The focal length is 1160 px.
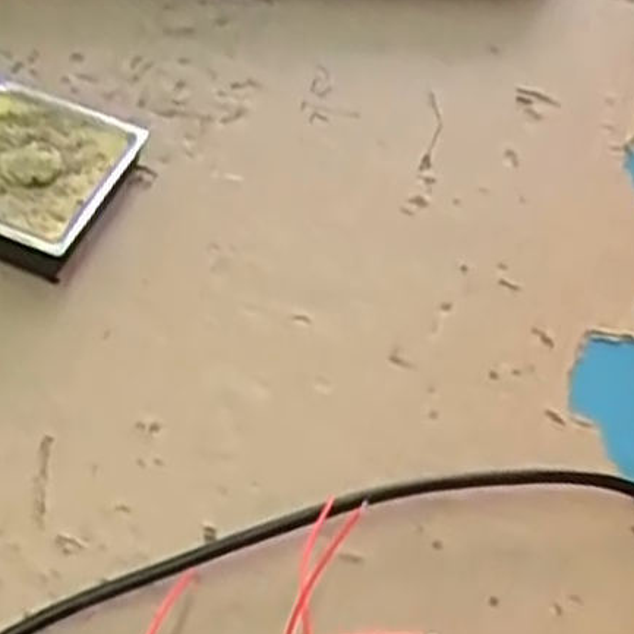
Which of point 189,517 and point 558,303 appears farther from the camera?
point 558,303

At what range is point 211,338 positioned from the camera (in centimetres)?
40.6

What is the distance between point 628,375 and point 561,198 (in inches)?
3.48

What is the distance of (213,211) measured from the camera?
0.441m

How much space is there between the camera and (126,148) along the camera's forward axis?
1.425 feet

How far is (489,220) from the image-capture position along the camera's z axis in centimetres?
45.8

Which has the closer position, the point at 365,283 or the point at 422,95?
the point at 365,283

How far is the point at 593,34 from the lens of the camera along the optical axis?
52.3 cm

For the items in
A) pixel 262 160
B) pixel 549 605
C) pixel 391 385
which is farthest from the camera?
pixel 262 160

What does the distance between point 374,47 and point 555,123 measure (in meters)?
0.084

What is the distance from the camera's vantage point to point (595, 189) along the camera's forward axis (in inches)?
18.89

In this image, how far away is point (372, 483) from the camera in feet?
1.242

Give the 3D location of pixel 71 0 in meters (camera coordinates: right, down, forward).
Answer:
(-0.107, -0.138, 0.496)

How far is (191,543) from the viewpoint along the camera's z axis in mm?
358

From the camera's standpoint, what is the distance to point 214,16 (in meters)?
0.507

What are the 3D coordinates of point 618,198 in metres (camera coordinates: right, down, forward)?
(0.122, -0.048, 0.479)

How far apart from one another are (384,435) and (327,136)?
0.140 metres

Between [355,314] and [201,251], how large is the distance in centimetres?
6.2

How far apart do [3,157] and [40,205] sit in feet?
0.094

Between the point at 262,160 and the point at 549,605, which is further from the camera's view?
the point at 262,160

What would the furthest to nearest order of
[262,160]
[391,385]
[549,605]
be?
[262,160], [391,385], [549,605]

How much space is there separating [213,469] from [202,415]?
2.1cm

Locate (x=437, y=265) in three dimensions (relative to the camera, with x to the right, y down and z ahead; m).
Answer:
(0.045, -0.019, 0.439)
